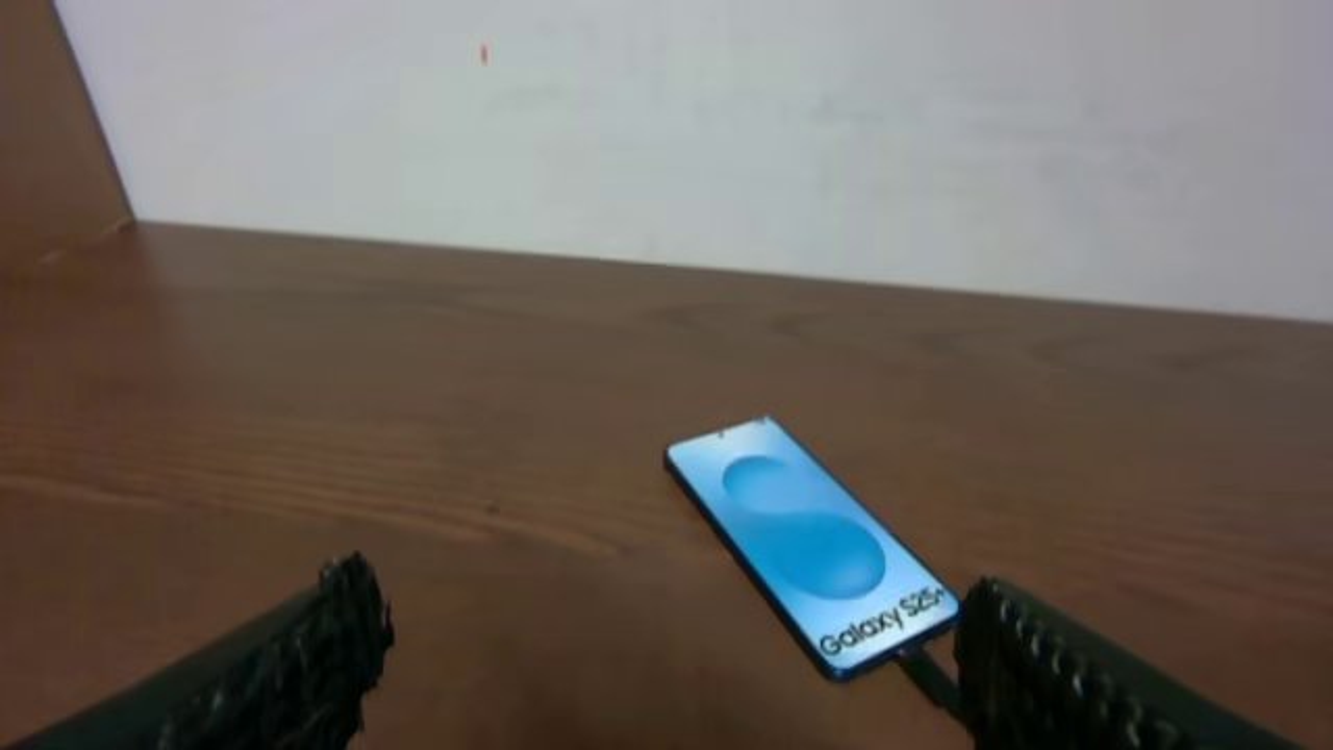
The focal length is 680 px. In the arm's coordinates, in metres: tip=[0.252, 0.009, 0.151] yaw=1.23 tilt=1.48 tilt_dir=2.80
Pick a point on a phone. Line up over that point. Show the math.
Phone: pixel (813, 546)
Spot straight below the gripper: below the image
Offset right in the image ≈ 0.078 m
Offset up in the image ≈ 0.170 m
Image right, in the arm's axes = (cos(yaw), sin(yaw)) = (cos(1.23), sin(1.23)) = (0.334, 0.942)
Image up, in the arm's axes = (-sin(yaw), cos(yaw)) = (-0.942, 0.334)
Move = offset right × image right + offset up × image up = 0.078 × (0.334, 0.942) + 0.170 × (-0.942, 0.334) = (-0.134, 0.130) m
Target = tip + move = (0.252, 0.009) + (-0.134, 0.130) = (0.118, 0.139) m
Length of the move = √((-0.134)² + 0.130²) = 0.187 m
Lined up to begin with (within 0.02 m)? 0.187 ≥ 0.02, so no
